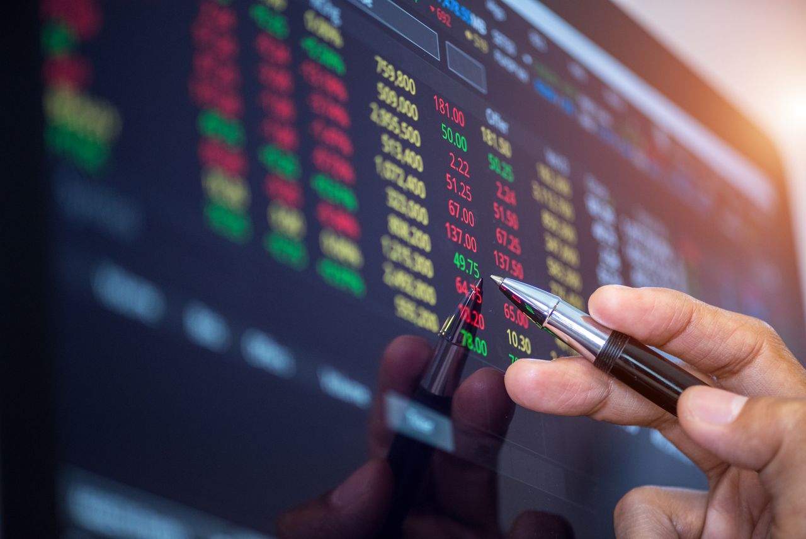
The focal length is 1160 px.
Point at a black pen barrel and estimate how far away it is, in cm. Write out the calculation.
Location: (645, 370)
Edges: (603, 346), (682, 392)
Size in pixels = √((682 - 603)² + (392 - 346)²) = 91 px
Actual size ≈ 2.5 cm
Distance = focal length × actual size / size in pixels = 1160 × 2.5 / 91 = 31.9 cm
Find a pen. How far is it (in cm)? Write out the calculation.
Location: (602, 345)
Edges: (491, 277), (679, 393)
Size in pixels = √((679 - 491)² + (393 - 277)²) = 221 px
Actual size ≈ 6.0 cm
Distance = focal length × actual size / size in pixels = 1160 × 6.0 / 221 = 31.5 cm
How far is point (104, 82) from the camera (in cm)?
27.0
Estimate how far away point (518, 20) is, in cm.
40.8
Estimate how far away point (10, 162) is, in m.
0.26
